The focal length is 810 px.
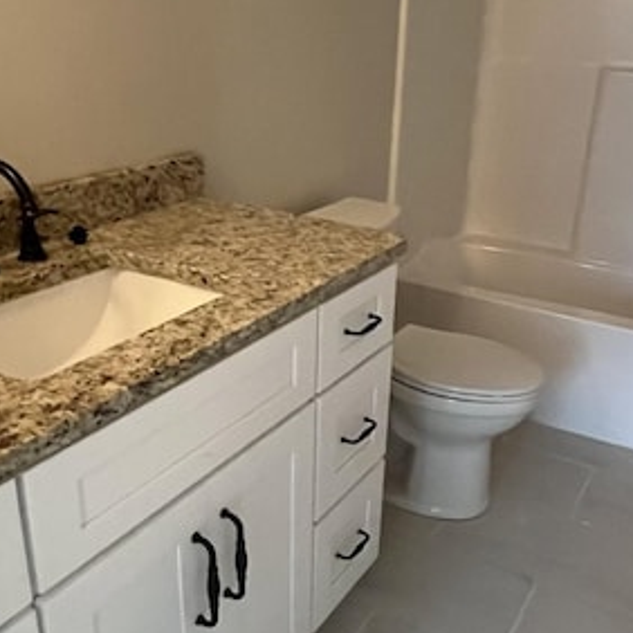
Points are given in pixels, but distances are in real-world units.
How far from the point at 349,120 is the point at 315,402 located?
44.0 inches

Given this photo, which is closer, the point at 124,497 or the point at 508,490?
the point at 124,497

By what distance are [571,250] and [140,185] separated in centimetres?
191

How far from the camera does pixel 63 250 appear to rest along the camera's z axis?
1412mm

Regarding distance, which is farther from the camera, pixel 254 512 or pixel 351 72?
pixel 351 72

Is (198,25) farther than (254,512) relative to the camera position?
Yes

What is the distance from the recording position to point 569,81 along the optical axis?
9.34ft

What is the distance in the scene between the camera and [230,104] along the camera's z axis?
71.8 inches

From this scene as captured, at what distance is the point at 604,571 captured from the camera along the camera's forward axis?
1.92 m

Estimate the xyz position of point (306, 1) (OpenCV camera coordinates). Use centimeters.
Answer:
(-2, -77, 197)

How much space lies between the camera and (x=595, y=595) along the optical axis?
6.04 feet

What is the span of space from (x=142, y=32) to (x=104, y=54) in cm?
11

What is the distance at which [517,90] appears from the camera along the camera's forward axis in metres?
2.94

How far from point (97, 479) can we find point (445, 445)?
125 centimetres

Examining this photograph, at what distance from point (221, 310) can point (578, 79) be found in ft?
7.05

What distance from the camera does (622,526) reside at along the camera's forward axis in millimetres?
2067

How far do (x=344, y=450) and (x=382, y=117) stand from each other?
124cm

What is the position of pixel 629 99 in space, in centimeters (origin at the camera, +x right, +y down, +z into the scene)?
(110, -76, 277)

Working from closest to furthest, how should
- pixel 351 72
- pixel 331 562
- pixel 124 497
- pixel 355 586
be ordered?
pixel 124 497 → pixel 331 562 → pixel 355 586 → pixel 351 72

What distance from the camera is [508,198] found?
10.1 ft

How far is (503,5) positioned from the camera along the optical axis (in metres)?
2.89

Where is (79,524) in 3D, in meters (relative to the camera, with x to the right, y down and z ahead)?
(-0.27, 0.24, 0.95)

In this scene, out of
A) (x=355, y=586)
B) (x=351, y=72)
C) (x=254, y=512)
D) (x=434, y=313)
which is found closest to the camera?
(x=254, y=512)
